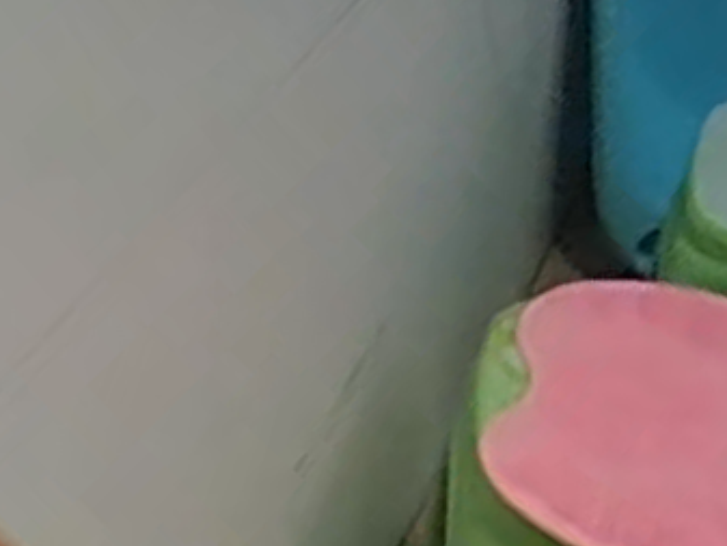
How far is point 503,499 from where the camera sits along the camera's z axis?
0.875 m

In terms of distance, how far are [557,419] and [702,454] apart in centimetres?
8.6

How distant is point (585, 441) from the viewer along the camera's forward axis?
0.902 metres

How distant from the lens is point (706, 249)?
42.21 inches

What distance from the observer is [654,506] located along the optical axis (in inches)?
34.00

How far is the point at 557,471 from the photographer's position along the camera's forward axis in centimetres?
87.4

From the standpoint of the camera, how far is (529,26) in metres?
1.187

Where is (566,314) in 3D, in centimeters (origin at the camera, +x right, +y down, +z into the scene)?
(13.0, 2.6, 98.3)

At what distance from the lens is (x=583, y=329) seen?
38.34 inches

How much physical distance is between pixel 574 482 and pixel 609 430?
56 mm

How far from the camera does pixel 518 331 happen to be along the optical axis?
0.989 metres

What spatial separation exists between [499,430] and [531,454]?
27mm

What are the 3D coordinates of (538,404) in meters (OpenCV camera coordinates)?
(0.105, 0.079, 0.919)

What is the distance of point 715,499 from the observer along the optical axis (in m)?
0.866

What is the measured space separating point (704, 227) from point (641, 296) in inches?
4.31

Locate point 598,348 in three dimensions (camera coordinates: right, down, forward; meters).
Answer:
(0.147, 0.047, 0.962)

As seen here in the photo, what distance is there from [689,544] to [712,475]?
0.048 metres
